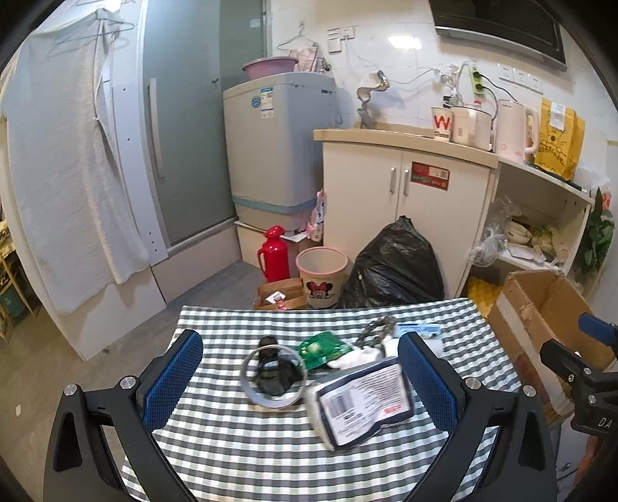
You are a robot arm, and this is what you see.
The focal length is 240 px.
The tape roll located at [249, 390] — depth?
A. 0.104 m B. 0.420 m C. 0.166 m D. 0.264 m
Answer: D. 0.264 m
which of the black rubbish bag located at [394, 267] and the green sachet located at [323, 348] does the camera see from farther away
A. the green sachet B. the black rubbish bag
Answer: B. the black rubbish bag
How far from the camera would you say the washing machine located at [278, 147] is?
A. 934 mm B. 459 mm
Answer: A. 934 mm
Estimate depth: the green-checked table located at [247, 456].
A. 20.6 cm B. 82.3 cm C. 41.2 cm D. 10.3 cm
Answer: A. 20.6 cm
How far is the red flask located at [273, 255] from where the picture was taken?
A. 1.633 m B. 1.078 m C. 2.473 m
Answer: B. 1.078 m
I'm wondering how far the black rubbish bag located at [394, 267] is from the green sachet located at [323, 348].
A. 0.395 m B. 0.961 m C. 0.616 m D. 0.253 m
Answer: C. 0.616 m
